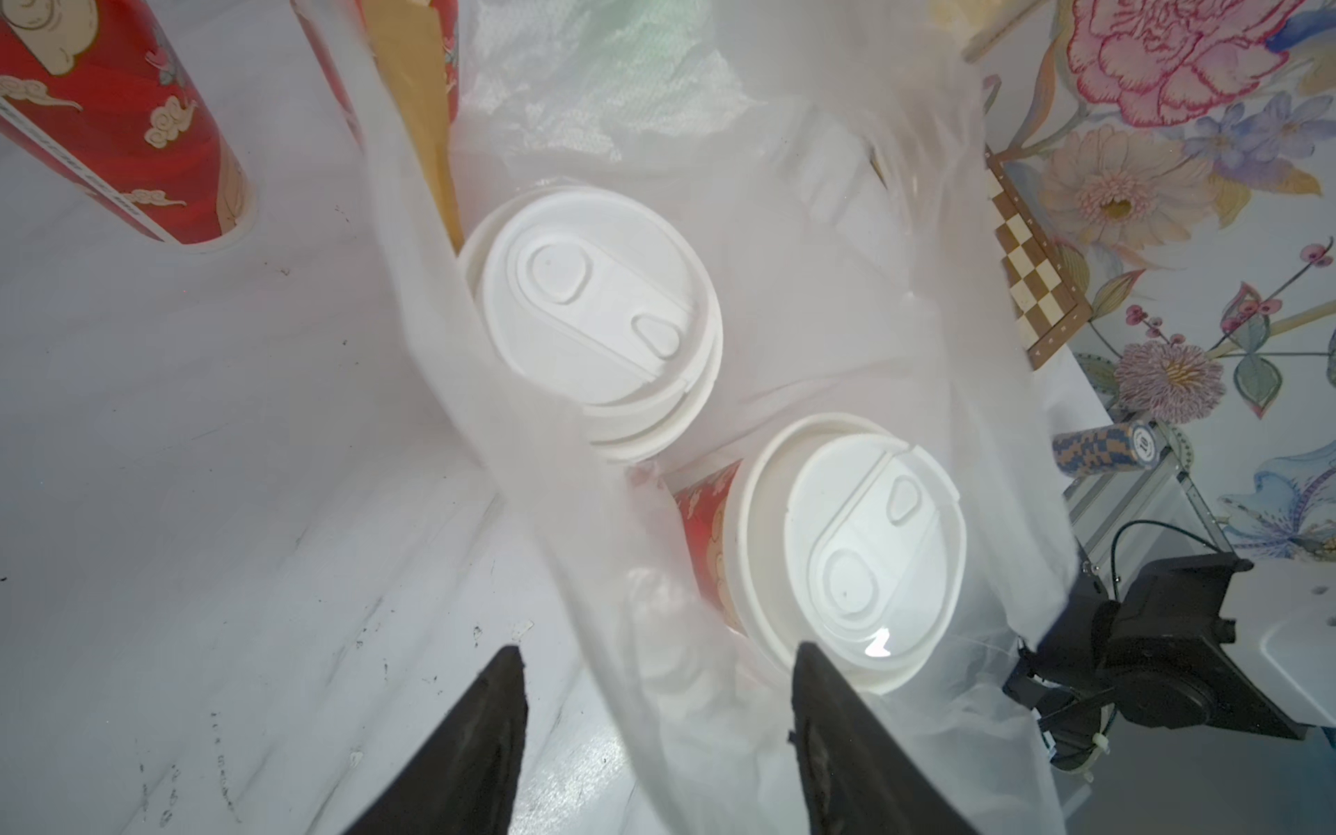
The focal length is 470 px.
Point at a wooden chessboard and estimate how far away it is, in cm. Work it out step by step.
Location: (1051, 305)
Opposite edges: (989, 178), (1064, 343)
Size in pixels = √((1064 − 989)² + (343 − 178)²) = 181 px
Actual size ≈ 16.9 cm
Depth = focal length × actual size / size in pixels = 470 × 16.9 / 181 = 43.9 cm
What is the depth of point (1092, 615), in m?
0.328
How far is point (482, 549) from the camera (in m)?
0.279
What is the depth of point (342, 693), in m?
0.243
